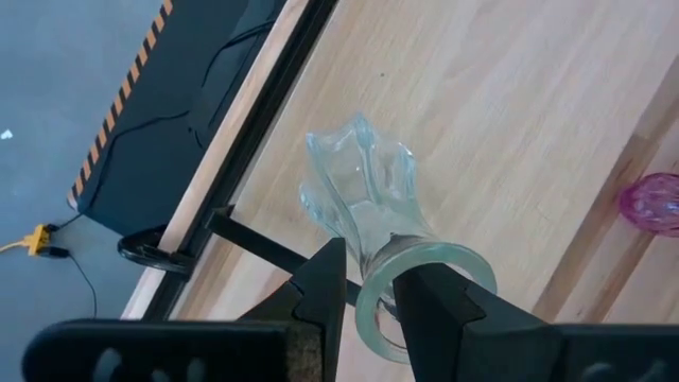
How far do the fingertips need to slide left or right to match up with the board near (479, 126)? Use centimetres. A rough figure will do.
Right: 7 centimetres.

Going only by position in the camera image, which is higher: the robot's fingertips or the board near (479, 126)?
The board near (479, 126).

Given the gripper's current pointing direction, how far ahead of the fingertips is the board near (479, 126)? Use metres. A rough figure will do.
Approx. 0.12 metres.

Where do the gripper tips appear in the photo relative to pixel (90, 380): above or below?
Above.

